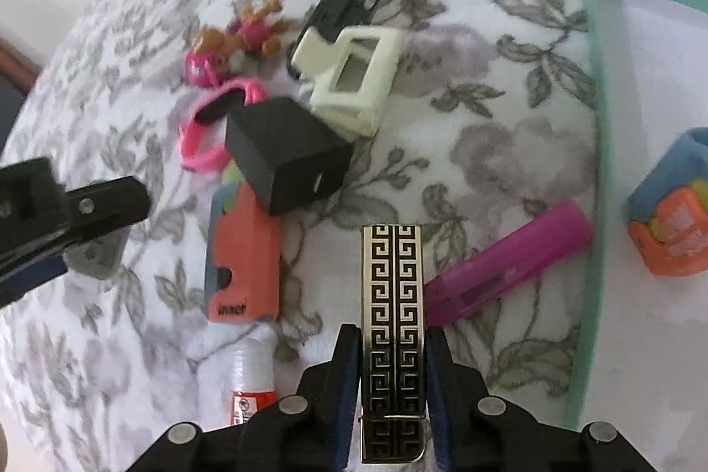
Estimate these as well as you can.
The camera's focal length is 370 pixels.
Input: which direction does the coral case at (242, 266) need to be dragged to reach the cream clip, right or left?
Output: Right
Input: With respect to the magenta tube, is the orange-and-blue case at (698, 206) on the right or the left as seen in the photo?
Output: Right
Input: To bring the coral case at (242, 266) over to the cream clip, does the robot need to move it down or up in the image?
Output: Up
